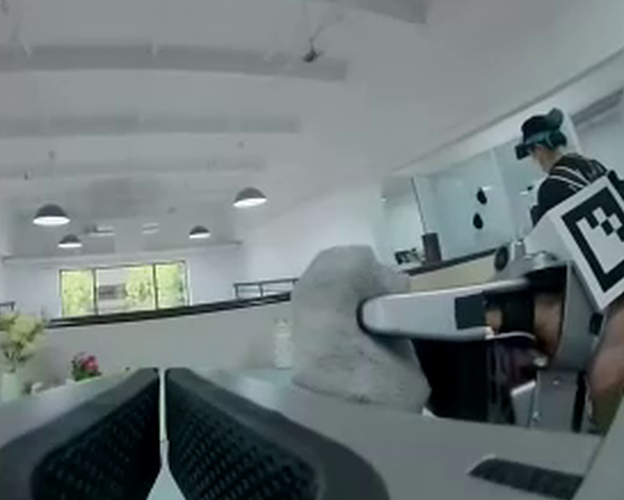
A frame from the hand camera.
How far from the camera would you say the cloth located at x=346, y=329 is?
25 centimeters.
What's the range from the camera to pixel x=200, y=128?
483 centimeters.
Where along the depth axis is pixel x=257, y=313, counting from the camera?
141 centimeters.
